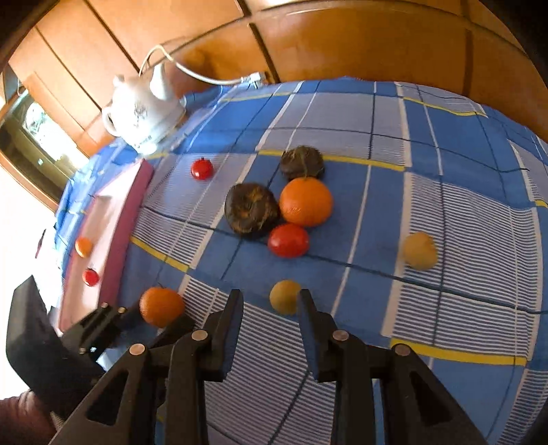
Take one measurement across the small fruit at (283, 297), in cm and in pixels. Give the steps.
Real size ≈ 2.5 cm
Edges: (280, 314), (287, 279)
Apparent size = √((287 − 280)² + (314 − 279)²) = 36 px
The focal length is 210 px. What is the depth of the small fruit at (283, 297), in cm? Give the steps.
Depth = focal length × real size ÷ apparent size = 210 × 2.5 ÷ 36 = 14.6 cm
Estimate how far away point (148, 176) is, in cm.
30.1
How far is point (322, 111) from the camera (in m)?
0.243
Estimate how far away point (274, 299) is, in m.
0.141
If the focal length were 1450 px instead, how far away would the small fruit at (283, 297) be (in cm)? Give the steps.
Depth = focal length × real size ÷ apparent size = 1450 × 2.5 ÷ 36 = 100.7 cm
